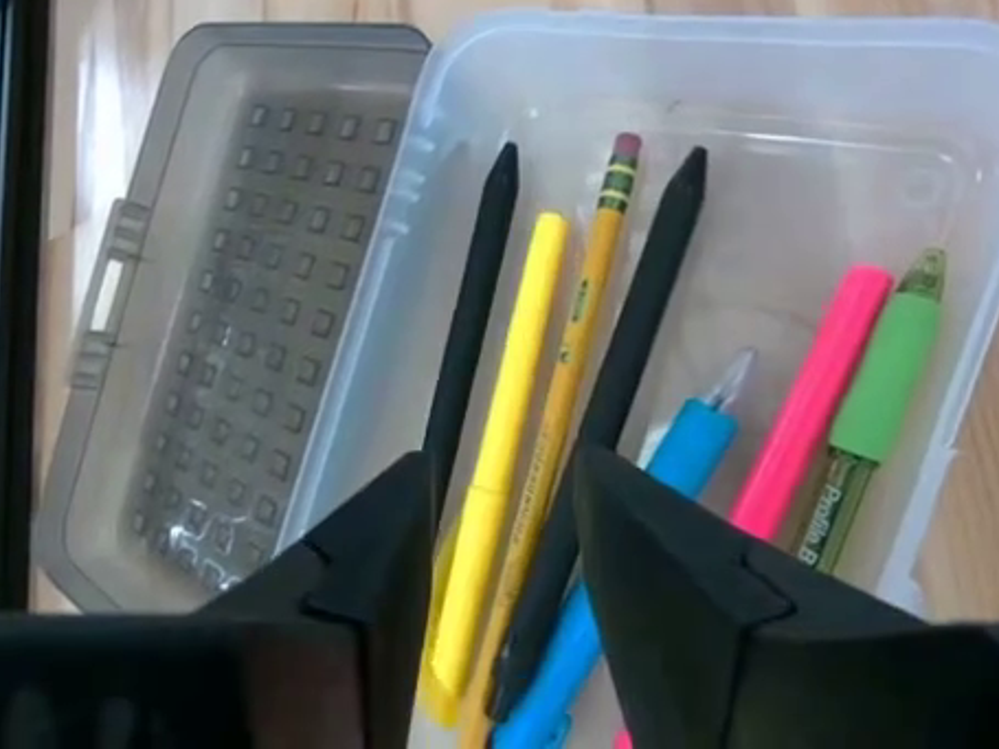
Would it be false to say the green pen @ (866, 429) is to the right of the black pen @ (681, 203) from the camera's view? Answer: no
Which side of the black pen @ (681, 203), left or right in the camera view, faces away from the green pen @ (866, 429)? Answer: left
